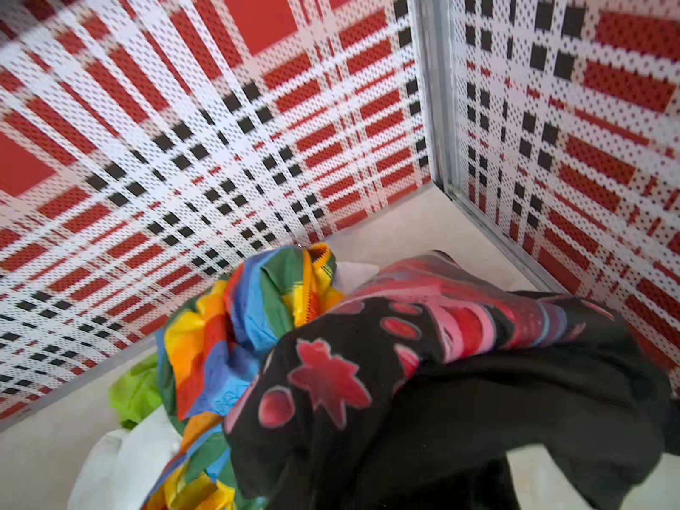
How far are the surface at (523, 468) and the surface at (52, 133) from each other? No need to be exact.
=> Looks like 0.64m.
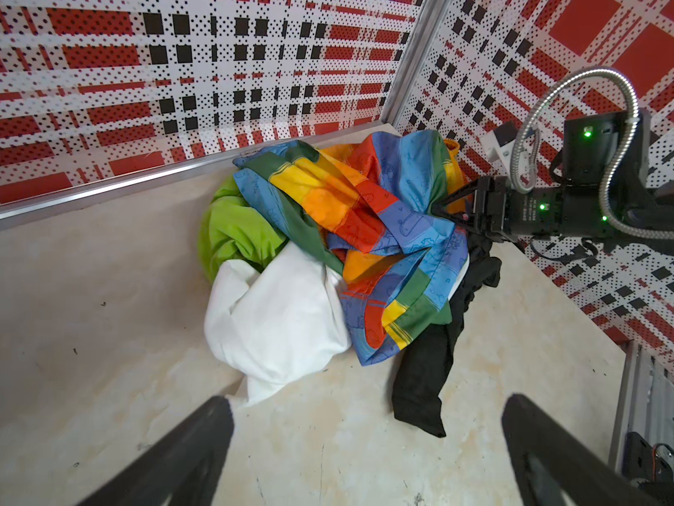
How far are the surface at (667, 285) and the surface at (446, 295) from each other? No need to be exact.
=> Looks like 0.51m.
